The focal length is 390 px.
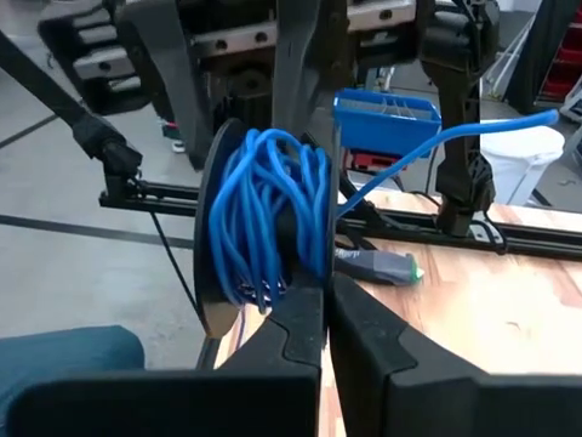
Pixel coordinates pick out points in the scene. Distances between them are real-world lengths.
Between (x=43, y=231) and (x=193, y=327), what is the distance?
3.228ft

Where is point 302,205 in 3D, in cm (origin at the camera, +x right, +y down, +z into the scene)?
(0.3, -0.4, 11.0)

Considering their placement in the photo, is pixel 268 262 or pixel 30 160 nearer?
pixel 268 262

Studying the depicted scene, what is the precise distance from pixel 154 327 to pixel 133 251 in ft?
1.585

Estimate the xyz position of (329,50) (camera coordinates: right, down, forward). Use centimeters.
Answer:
(1.7, -7.4, 17.2)

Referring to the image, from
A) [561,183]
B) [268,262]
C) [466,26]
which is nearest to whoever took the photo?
[268,262]

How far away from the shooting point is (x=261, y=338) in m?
0.067

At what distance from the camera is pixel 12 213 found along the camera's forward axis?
6.455 feet

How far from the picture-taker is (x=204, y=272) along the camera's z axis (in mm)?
112

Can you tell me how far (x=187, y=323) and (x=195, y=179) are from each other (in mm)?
1116

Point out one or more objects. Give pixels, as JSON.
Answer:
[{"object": "blue cord", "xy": [262, 219]}]

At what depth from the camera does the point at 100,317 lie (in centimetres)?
146.4

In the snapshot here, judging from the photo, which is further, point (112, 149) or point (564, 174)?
point (564, 174)

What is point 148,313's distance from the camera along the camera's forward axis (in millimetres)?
1498

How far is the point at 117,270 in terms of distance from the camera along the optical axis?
1685 mm

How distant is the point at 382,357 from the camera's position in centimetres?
6.1

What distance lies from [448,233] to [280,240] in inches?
25.61

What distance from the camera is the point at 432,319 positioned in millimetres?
549
